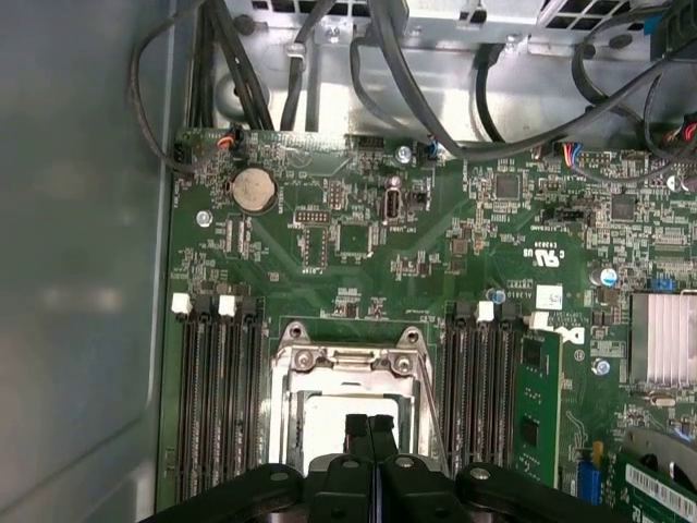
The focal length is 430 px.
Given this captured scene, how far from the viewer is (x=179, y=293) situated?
0.19m

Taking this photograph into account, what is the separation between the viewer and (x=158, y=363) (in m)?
0.20

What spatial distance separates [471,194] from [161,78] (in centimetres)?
15.4

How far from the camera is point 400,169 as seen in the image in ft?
0.69

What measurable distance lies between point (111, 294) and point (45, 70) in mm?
78

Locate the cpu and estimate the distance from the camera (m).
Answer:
(320,420), 0.197 m

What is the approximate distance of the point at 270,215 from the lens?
0.21 m

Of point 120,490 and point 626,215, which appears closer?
point 120,490

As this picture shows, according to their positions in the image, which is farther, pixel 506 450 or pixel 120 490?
pixel 506 450

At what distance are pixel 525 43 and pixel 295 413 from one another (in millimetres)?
223

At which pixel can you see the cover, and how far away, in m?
(349, 363), 0.200 m

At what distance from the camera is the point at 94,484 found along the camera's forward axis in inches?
6.07

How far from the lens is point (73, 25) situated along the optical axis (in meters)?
0.13

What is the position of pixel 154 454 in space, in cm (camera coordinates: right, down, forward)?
(-9.1, 8.9, 20.3)

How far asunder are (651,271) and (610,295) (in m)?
0.03

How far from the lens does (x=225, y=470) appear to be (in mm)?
202

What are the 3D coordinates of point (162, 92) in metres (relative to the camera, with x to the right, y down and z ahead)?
(-0.084, -0.080, 0.197)

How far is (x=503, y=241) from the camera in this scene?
210 mm
